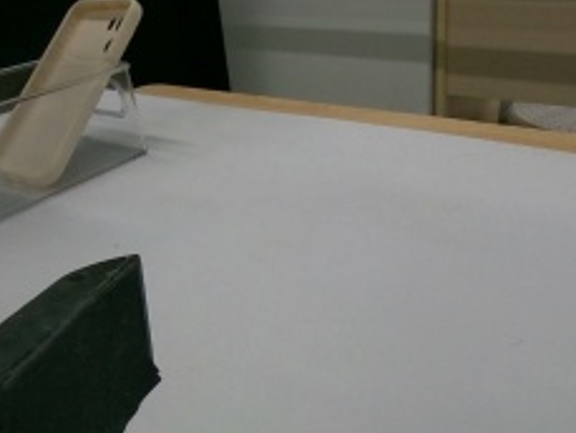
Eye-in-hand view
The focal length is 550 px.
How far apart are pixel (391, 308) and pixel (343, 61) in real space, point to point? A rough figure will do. Around 149 centimetres.
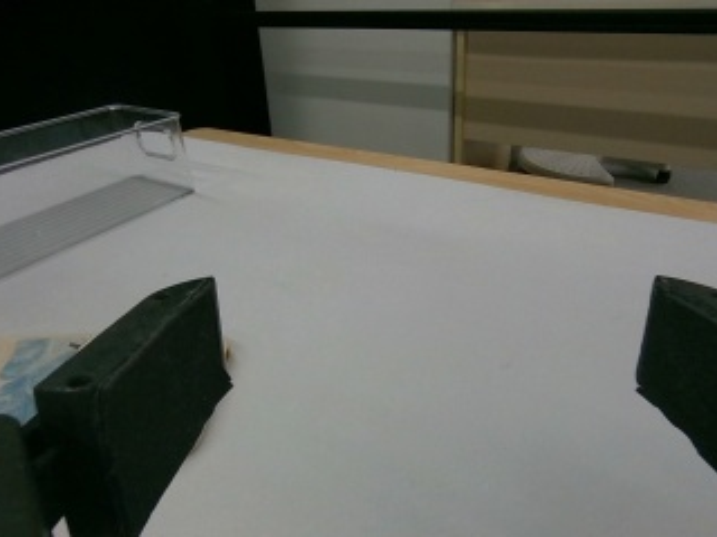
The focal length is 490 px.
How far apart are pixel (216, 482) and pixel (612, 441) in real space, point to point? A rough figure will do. Around 17 centimetres.
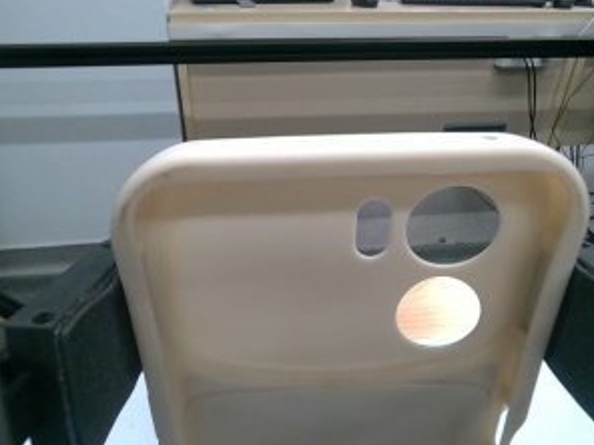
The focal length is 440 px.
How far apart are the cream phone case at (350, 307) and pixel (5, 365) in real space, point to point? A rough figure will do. Around 6 centimetres.
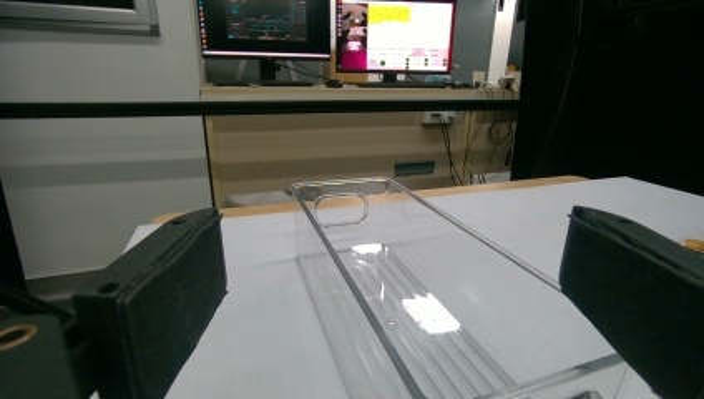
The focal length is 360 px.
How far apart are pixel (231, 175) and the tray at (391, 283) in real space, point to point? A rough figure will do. Around 130 centimetres.
